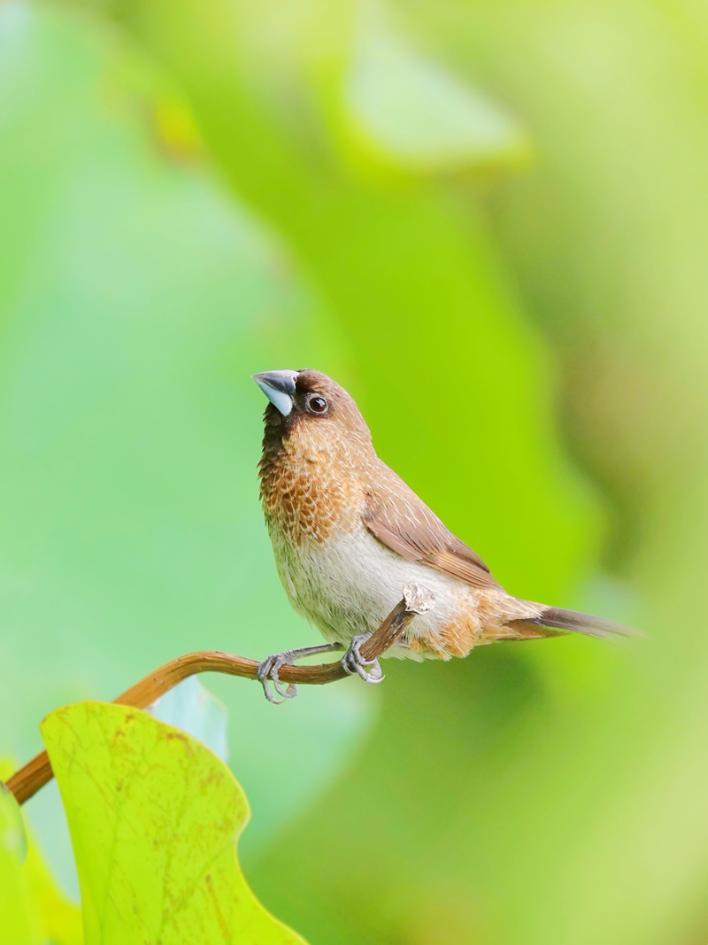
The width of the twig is 0.6 cm.
